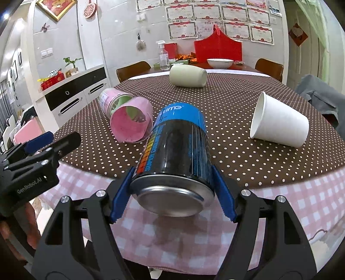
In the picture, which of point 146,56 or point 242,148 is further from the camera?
point 146,56

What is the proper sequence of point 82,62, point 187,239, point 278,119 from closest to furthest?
point 187,239, point 278,119, point 82,62

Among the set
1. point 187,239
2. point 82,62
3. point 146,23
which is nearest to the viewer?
point 187,239

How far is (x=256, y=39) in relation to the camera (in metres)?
0.889

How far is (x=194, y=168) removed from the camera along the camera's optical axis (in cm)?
8.5

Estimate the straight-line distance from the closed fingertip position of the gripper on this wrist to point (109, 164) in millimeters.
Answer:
104

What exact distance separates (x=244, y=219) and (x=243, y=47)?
4.767 ft

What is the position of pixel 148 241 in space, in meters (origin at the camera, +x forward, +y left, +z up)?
(0.091, 0.024, -0.100)

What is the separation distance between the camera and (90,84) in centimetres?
115.9

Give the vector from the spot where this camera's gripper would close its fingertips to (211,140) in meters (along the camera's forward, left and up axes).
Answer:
(0.069, -0.058, 0.026)

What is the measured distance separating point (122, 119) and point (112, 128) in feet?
0.082

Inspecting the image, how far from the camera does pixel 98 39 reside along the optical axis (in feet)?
3.687

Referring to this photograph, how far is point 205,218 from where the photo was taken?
10.5 centimetres

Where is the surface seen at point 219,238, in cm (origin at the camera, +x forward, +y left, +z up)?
(8.6, -4.1, -9.5)

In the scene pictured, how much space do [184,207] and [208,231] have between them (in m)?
0.044

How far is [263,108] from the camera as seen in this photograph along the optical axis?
13.9 centimetres

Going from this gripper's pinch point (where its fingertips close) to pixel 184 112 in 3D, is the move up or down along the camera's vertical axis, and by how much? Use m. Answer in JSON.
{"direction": "up", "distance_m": 0.057}

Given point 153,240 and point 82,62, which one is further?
point 82,62

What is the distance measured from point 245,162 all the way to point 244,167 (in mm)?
12

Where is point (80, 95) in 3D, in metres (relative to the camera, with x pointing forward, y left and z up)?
(1.052, 0.918, 0.369)

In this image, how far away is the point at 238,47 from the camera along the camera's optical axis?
2.831ft

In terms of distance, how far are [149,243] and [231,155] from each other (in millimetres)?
144

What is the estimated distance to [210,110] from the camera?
274mm

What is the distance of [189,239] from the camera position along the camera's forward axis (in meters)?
0.090

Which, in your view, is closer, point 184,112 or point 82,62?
point 184,112

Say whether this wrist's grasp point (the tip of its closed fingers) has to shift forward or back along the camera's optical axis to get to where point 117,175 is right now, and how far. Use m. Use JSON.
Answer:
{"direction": "forward", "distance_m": 0.025}
